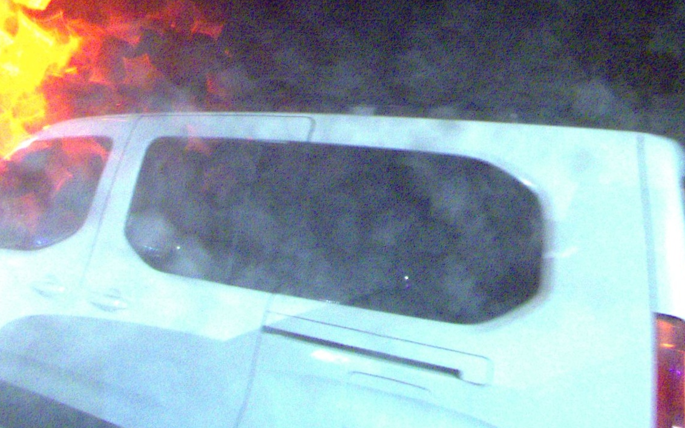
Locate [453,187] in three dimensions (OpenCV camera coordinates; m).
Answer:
(0.33, -0.08, 1.74)

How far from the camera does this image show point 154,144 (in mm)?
2427

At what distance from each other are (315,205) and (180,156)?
698mm

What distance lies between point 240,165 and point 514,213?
1015 millimetres

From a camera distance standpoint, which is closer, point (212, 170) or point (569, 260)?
point (569, 260)

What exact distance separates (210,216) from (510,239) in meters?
1.16

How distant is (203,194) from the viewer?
2.25 metres

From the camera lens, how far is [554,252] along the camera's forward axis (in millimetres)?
1505

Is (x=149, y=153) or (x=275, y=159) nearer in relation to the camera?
(x=275, y=159)

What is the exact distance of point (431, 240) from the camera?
1.71 metres

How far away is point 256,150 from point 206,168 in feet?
0.77

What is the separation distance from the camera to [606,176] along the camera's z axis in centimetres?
147

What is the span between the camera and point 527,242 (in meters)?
1.55

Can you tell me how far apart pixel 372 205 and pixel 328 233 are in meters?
0.22

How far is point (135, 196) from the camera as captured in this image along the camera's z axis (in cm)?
242

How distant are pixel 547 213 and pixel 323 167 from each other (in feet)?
2.55

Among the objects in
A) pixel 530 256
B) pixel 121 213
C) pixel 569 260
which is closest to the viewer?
pixel 569 260

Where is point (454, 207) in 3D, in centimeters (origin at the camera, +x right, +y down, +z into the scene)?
(32, -2, 173)

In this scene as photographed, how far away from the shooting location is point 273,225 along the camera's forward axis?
1.96 m

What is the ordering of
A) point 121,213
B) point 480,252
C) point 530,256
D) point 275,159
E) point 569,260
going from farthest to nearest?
point 121,213 → point 275,159 → point 480,252 → point 530,256 → point 569,260

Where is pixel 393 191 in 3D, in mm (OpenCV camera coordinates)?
(155, -66, 1844)

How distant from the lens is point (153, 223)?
2143 mm

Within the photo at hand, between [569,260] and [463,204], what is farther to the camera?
[463,204]
